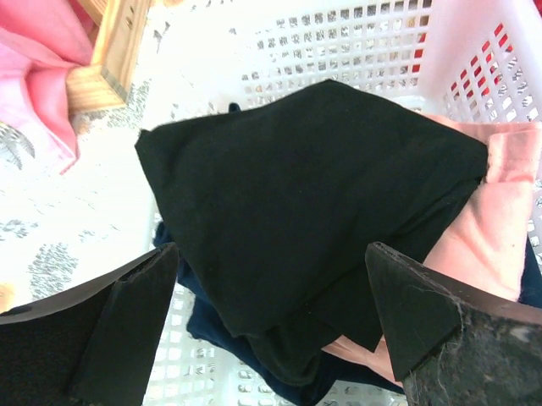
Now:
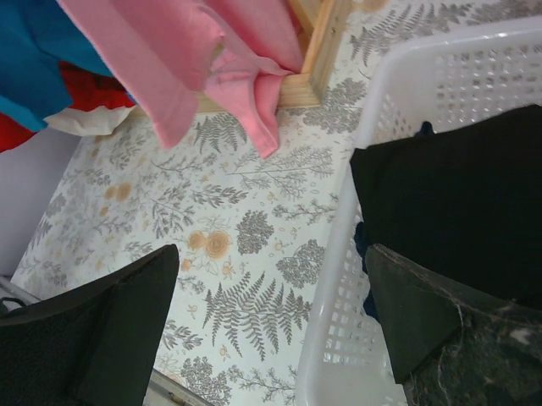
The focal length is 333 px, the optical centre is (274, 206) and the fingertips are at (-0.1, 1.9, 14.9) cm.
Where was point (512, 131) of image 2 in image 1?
[314, 102]
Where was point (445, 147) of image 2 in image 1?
[250, 122]
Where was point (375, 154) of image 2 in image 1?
[166, 135]
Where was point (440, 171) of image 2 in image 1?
[247, 146]
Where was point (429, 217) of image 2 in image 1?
[240, 199]
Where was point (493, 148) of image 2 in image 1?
[298, 119]
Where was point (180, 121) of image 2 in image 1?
out of view
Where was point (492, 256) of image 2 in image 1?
[313, 230]
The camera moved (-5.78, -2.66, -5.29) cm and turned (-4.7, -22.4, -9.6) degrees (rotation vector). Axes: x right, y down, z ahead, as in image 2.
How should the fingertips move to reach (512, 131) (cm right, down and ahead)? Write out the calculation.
Same point in image 1: (314, 102)
Lens distortion: small
Without the rotation = (314, 102) rotated by (4.7, 22.4, 9.6) degrees = (488, 74)
Parallax in y = 74 - 131 = -57 px
Pixels from centre = 74 - 206 = -132 px
Depth = (focal length * move down - pixels from centre * move ahead) / parallax = (333 * (-2.66) - (-132) * (-5.29)) / (-57) = (-885.78 - 698.28) / (-57) = -1584.06 / (-57) = 27.8 cm
Right of the camera ≈ 20.3 cm
Down from the camera ≈ -6.4 cm
From the fingertips = (right, down, depth) - fingertips = (20.3, -6.4, 27.8) - (-0.1, 1.9, 14.9) = (20.4, -8.3, 12.9) cm
Between the fingers? no
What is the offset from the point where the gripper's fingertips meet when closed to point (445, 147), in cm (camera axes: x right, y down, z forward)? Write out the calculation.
Same point in image 1: (250, 122)
Lens distortion: small
Without the rotation = (250, 122) rotated by (4.7, 22.4, 9.6) degrees = (403, 95)
Parallax in y = 95 - 147 = -52 px
Pixels from centre = 95 - 206 = -111 px
Depth = (focal length * move down - pixels from centre * move ahead) / parallax = (333 * (-2.66) - (-111) * (-5.29)) / (-52) = (-885.78 - 587.19) / (-52) = -1472.97 / (-52) = 28.3 cm
Right of the camera ≈ 14.7 cm
Down from the camera ≈ -5.1 cm
From the fingertips = (right, down, depth) - fingertips = (14.7, -5.1, 28.3) - (-0.1, 1.9, 14.9) = (14.8, -7.0, 13.4) cm
Between the fingers? no
